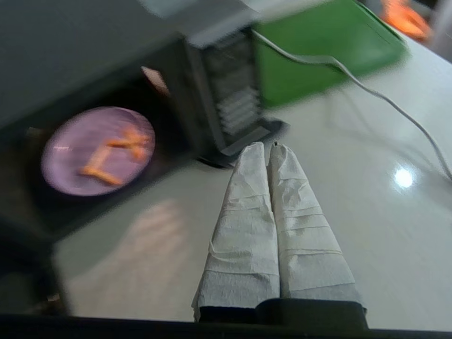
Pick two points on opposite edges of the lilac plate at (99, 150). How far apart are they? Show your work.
Real span ≈ 21.6 cm
Edges: (47, 182), (148, 121)
Span in pixels = √((148 - 47)² + (182 - 121)²) = 118 px
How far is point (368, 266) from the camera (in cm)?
48.5
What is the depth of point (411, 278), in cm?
46.8
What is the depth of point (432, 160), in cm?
56.5
